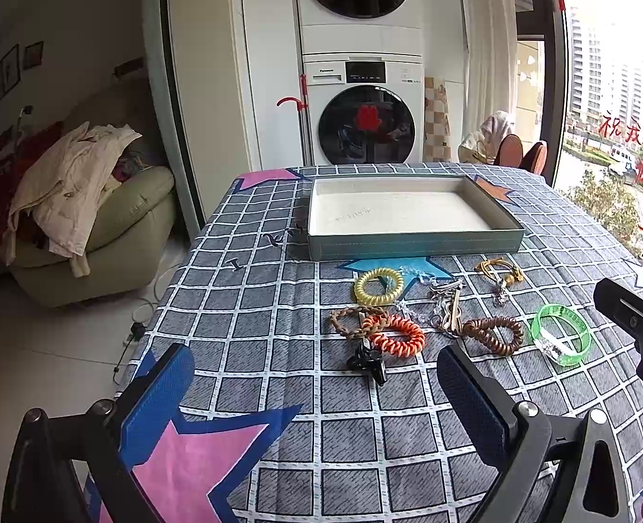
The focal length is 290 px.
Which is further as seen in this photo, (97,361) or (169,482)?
(97,361)

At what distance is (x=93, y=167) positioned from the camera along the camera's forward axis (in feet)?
2.680

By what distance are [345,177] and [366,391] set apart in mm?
390

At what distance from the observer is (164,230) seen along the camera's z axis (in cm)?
108.0

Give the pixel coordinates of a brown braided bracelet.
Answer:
(348, 319)

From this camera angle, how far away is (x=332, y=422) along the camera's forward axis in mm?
186

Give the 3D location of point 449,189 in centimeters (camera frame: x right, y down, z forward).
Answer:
(24.2, -13.5, 50.1)

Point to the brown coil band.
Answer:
[494, 335]

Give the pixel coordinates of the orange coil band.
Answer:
(398, 335)

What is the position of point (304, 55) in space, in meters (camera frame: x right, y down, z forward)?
(-0.072, -0.966, 1.112)

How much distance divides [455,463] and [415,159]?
1.524 metres

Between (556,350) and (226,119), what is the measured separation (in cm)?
120.8

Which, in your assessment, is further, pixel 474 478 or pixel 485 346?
pixel 485 346

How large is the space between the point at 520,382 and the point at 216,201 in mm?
1275

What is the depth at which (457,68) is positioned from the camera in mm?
1258

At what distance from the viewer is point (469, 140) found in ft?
3.466

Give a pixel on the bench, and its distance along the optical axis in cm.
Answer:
(264,317), 28.0 cm

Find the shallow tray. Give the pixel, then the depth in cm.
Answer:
[414,248], 33.6 cm

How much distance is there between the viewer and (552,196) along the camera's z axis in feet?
1.635

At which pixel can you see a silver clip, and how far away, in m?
(445, 288), 0.279 m

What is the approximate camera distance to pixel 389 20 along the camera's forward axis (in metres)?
1.002

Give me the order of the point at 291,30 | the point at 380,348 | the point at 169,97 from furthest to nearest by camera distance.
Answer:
the point at 291,30 > the point at 169,97 > the point at 380,348

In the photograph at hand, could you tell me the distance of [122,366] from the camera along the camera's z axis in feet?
2.739
